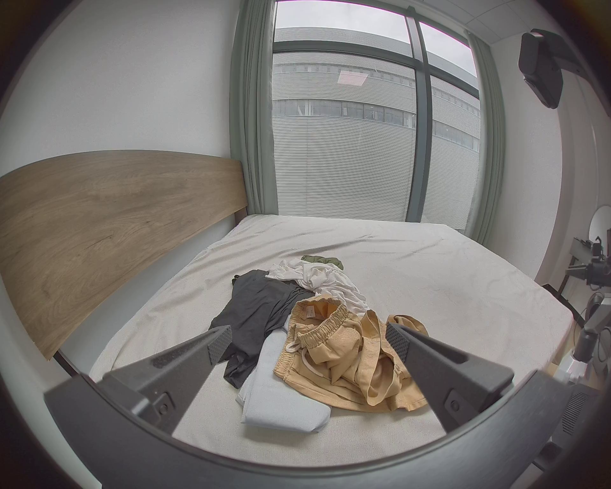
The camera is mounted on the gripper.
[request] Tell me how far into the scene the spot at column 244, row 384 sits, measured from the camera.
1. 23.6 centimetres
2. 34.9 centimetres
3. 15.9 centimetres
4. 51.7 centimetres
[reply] 1. 23.6 centimetres
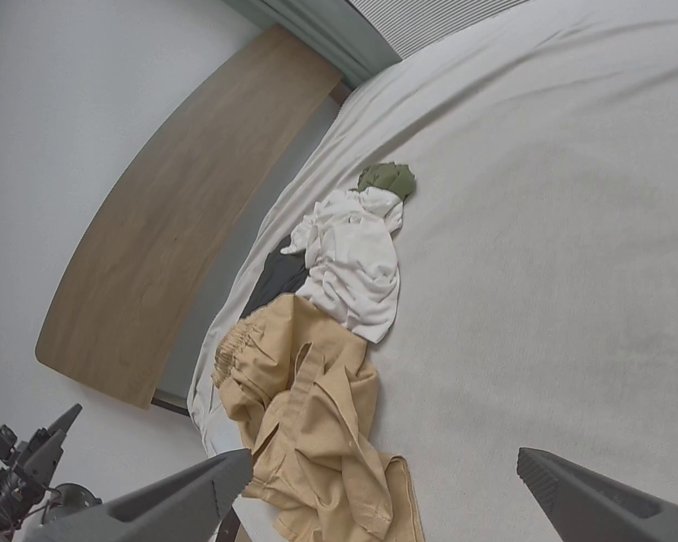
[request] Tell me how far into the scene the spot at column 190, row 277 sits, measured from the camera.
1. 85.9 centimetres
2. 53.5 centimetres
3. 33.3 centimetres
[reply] 1. 85.9 centimetres
